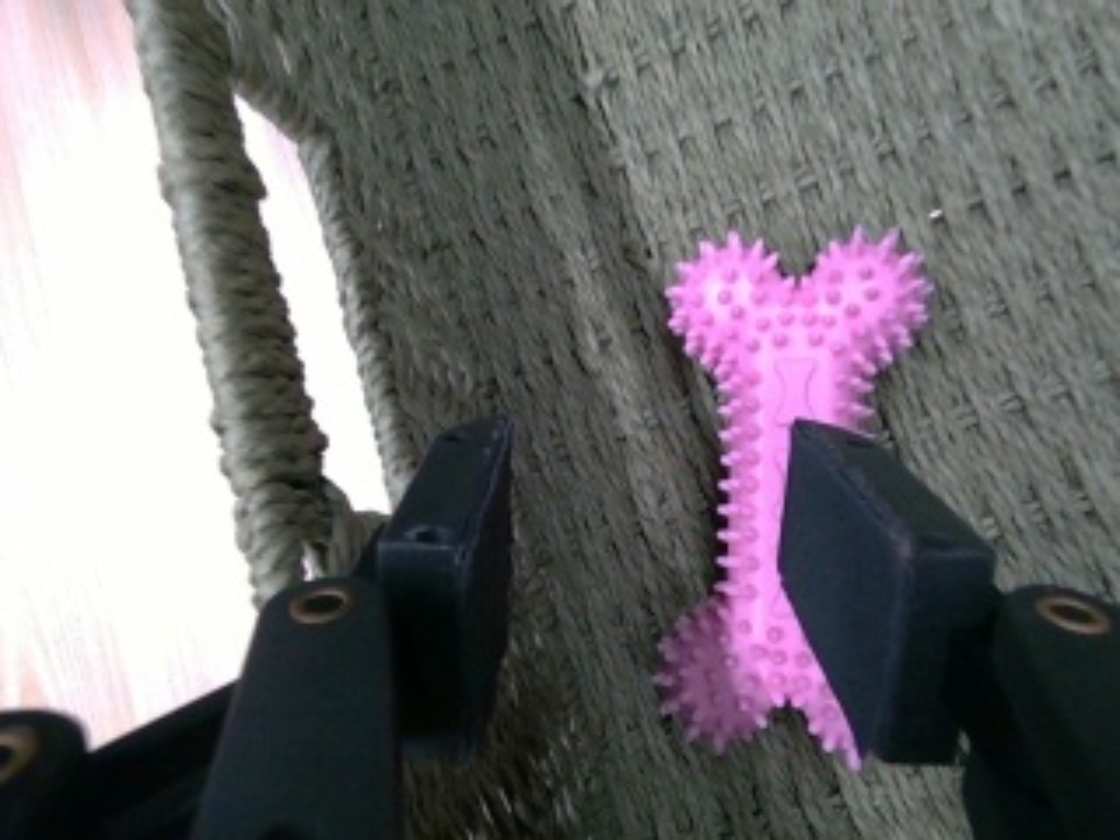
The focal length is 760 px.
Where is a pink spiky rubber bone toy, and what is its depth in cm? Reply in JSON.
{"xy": [792, 337], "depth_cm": 16.8}
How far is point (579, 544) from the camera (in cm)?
20.1
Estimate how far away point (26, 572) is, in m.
0.249
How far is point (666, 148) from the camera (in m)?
0.209
